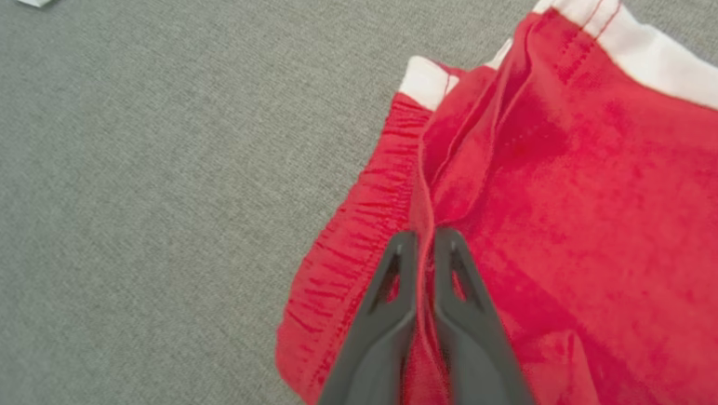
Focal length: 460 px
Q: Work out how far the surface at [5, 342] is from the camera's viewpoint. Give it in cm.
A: About 22.4 cm
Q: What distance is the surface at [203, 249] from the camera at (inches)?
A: About 7.8 in
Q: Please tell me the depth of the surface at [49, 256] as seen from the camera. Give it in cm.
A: About 22.5 cm
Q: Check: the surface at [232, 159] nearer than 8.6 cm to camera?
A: No
